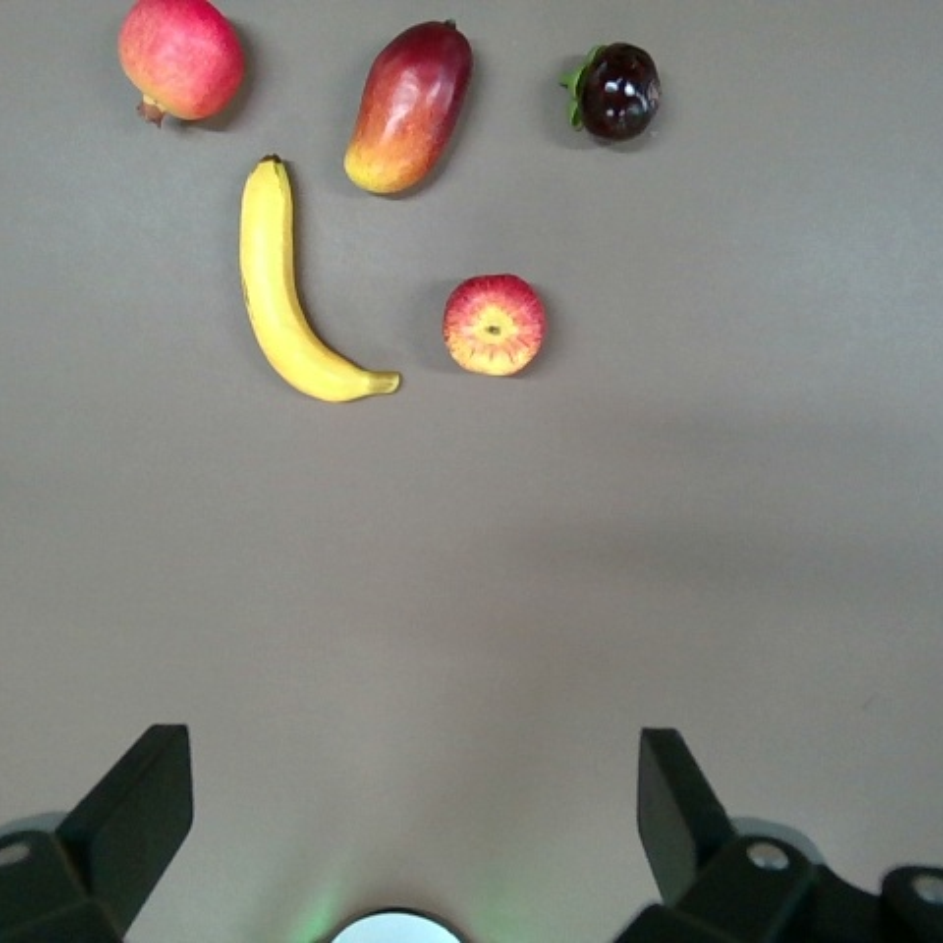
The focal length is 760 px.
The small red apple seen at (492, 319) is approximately 7.2cm in width.
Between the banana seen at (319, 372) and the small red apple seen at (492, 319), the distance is 13.9cm.
